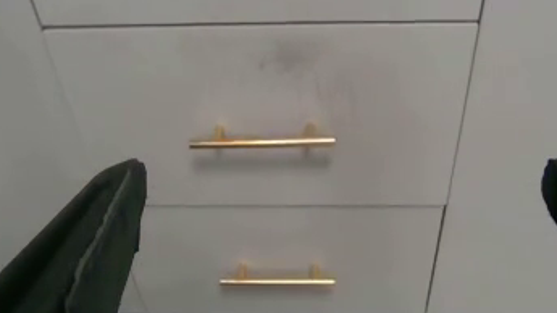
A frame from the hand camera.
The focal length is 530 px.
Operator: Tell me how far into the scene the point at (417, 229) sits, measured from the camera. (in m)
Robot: approx. 0.679 meters
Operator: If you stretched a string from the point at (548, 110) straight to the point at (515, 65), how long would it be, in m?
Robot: approx. 0.074 meters
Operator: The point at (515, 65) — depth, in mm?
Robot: approx. 523 millimeters
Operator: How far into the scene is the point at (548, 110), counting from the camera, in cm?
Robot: approx. 55.4 centimeters
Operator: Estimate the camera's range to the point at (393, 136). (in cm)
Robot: approx. 58.6 centimeters
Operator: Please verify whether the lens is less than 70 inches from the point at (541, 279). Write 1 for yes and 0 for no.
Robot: 1
